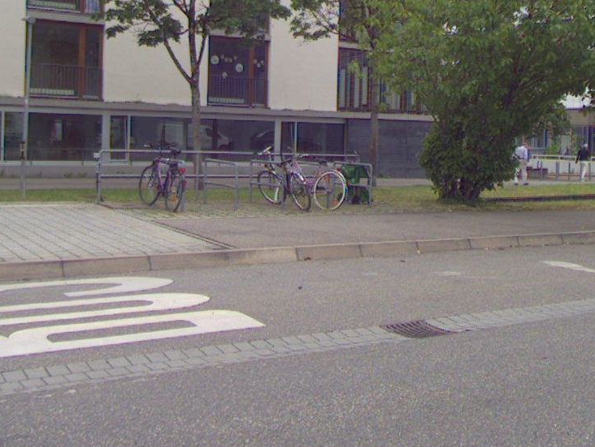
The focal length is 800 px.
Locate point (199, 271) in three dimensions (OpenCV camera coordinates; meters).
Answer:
(-1.06, 0.49, 8.66)

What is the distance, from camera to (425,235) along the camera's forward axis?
37.3ft

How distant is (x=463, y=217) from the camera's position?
13.3 meters

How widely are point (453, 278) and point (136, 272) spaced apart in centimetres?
346

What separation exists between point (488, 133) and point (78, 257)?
34.4 ft

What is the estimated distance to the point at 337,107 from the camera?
97.8 ft

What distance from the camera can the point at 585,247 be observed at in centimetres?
1176

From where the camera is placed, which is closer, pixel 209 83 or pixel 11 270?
pixel 11 270

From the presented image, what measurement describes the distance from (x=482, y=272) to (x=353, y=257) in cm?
154

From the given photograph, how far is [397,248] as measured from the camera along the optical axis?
1074cm

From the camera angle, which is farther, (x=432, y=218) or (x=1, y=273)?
(x=432, y=218)

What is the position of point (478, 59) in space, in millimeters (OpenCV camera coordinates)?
(3205, -2800, 14272)

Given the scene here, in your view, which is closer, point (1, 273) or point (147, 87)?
point (1, 273)

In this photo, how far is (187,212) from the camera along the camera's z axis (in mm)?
12285

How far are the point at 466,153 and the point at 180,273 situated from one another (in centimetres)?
949

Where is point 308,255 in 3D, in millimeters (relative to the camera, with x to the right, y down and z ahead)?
(127, 367, 10047)

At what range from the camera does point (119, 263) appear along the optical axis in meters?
8.68

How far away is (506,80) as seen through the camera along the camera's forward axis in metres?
16.3

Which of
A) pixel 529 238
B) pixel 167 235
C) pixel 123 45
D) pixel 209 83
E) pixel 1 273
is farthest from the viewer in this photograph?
pixel 209 83

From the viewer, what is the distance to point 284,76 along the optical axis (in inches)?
1177

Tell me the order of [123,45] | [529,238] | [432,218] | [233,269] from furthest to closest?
[123,45] → [432,218] → [529,238] → [233,269]

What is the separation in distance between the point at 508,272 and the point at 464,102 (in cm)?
707

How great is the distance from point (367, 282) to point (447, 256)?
7.75ft
